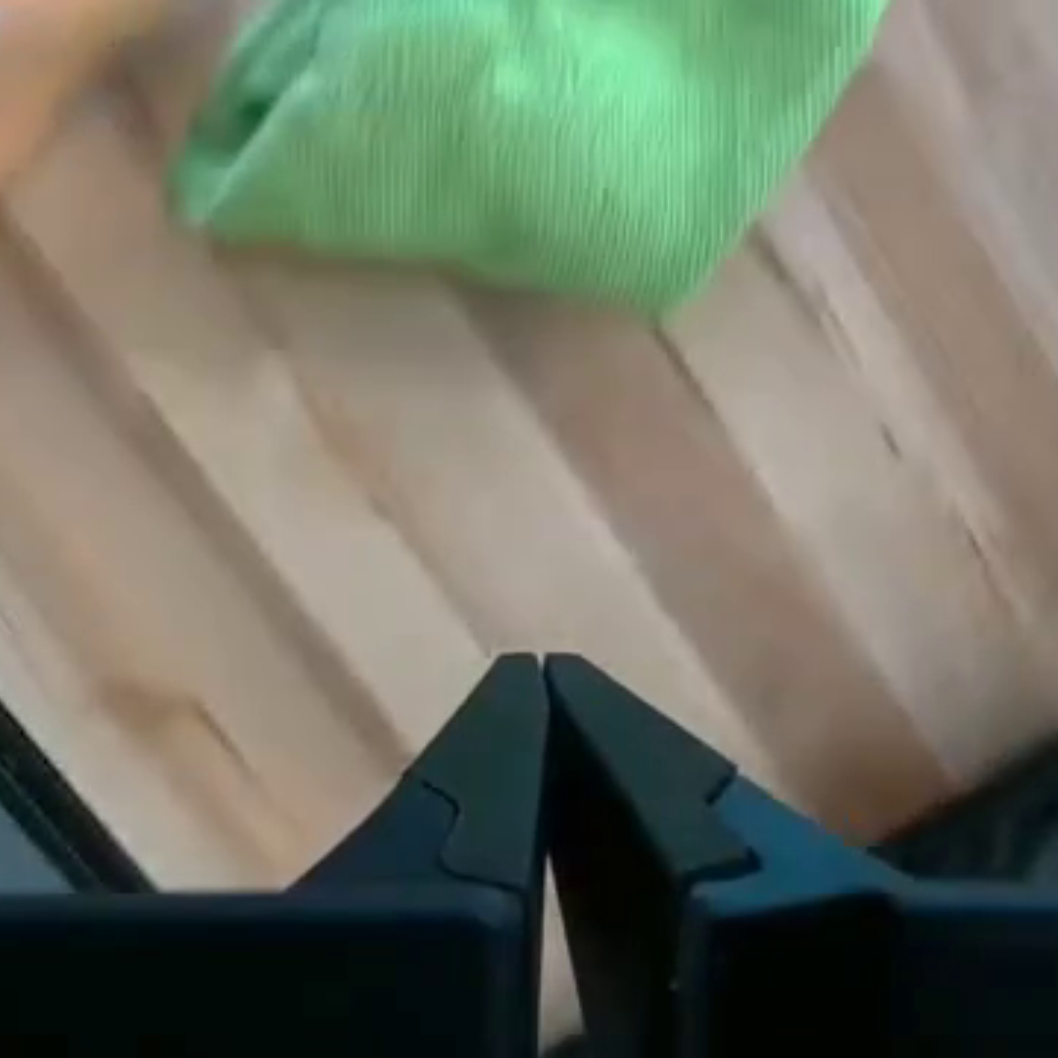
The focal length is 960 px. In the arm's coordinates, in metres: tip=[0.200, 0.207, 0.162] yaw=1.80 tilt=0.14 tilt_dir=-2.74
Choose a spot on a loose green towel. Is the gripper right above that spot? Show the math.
Loose green towel: pixel (530, 133)
Going straight down, the gripper lands at: (511, 464)
Error right in the image ≈ 0.002 m
Error up in the image ≈ 0.083 m
Image right, in the arm's axes = (cos(yaw), sin(yaw)) = (cos(1.80), sin(1.80)) = (-0.227, 0.974)
Image up, in the arm's axes = (-sin(yaw), cos(yaw)) = (-0.974, -0.227)
Move = error right · image right + error up · image up = 0.002 · (-0.227, 0.974) + 0.083 · (-0.974, -0.227) = (-0.081, -0.017) m
New position = tip + move = (0.200, 0.207) + (-0.081, -0.017) = (0.119, 0.190) m
Distance to move = √((-0.081)² + (-0.017)²) = 0.083 m
Lined up (within 0.02 m)? 0.083 ≥ 0.02, so no
